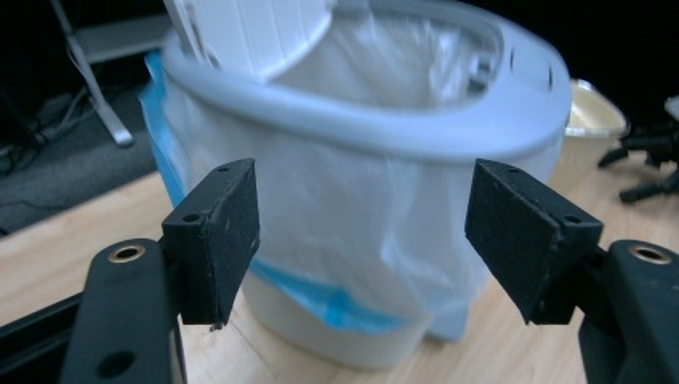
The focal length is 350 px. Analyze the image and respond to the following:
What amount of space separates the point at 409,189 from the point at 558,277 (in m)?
0.066

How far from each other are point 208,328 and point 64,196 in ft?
4.561

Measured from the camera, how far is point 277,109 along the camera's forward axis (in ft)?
0.442

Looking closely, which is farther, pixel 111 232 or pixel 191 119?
pixel 111 232

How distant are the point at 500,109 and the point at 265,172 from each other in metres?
0.101

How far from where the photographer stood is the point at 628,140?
20.16 inches

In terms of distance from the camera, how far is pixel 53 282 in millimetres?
346

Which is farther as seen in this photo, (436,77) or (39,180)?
(39,180)

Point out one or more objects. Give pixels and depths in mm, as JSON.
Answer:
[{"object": "bin", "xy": [361, 160], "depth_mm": 131}]

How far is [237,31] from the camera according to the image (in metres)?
0.182

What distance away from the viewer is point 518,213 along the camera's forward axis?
83mm

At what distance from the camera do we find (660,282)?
0.197ft

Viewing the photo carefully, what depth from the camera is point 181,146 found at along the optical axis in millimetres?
169

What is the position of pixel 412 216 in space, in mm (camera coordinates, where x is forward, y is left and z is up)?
(141, -29, -10)

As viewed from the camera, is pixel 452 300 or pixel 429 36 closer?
pixel 452 300

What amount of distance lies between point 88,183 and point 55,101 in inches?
29.29

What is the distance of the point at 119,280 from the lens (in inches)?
2.44

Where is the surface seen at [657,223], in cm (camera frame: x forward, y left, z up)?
(45.1, -41.5, -4.0)
